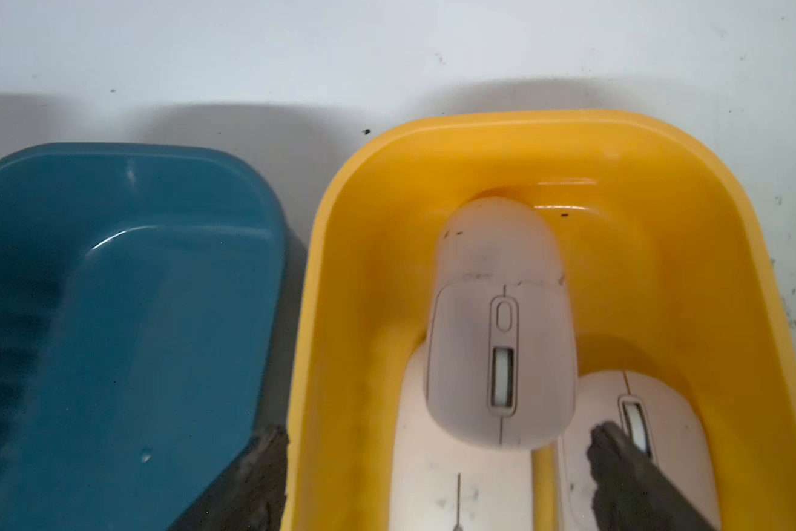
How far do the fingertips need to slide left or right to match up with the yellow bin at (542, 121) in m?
0.041 m to the right

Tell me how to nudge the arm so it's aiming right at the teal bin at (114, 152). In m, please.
0.146 m to the left and 0.029 m up

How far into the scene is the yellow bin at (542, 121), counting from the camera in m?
0.169 m

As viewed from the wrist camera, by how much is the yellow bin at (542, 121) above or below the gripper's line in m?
0.044 m up

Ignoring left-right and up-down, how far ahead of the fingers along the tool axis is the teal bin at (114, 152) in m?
0.109 m

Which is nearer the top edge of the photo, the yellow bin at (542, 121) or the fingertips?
the yellow bin at (542, 121)

